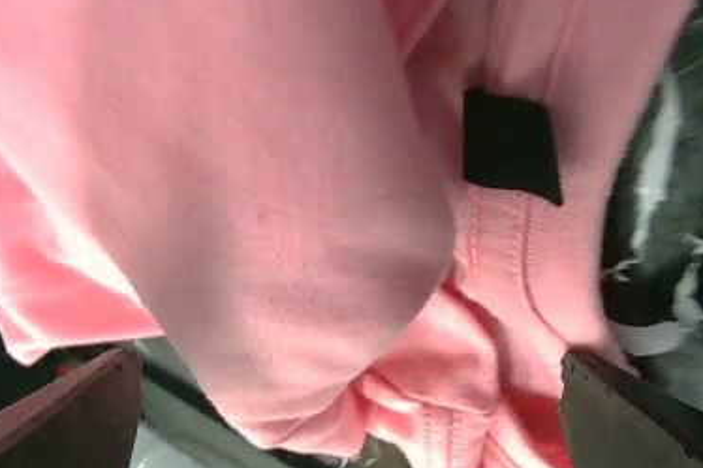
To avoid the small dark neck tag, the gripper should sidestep left.
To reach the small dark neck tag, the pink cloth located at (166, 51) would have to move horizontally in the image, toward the right.
